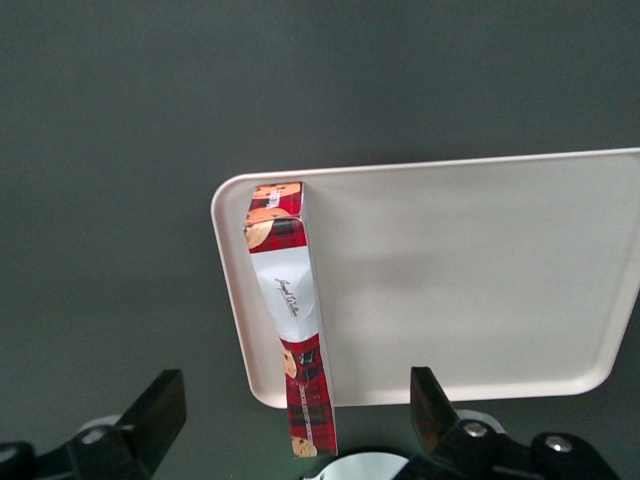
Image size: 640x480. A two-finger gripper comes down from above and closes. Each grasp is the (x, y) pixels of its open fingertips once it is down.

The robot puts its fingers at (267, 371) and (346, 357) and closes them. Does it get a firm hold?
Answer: Yes

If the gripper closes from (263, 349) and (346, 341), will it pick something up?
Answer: Yes

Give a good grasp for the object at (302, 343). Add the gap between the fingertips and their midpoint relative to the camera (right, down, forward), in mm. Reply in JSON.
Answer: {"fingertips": [[272, 339], [335, 333]], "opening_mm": 53, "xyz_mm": [-16, 75, 321]}

